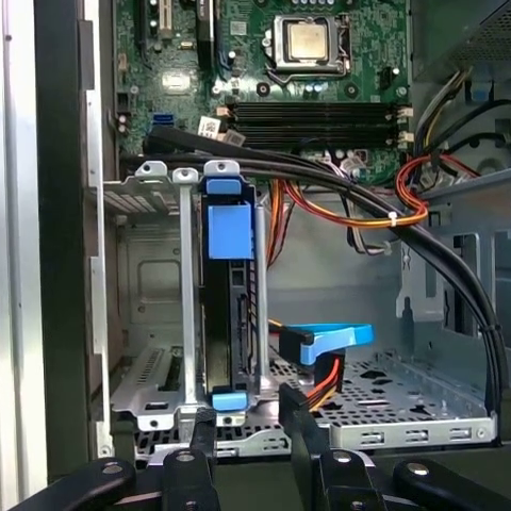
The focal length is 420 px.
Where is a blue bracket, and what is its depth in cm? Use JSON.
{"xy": [331, 335], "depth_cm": 17.9}
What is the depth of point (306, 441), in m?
0.13
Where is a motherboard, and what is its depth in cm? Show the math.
Position in the image: (298, 77)
Endpoints: (116, 92), (408, 92)
Span in pixels = 408 - 116 = 292 px
True span ≈ 24.4 cm
Distance = focal length · true span / span in pixels = 420 · 24.4 / 292 = 35.1 cm
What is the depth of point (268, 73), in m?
0.35
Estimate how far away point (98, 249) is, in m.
0.20
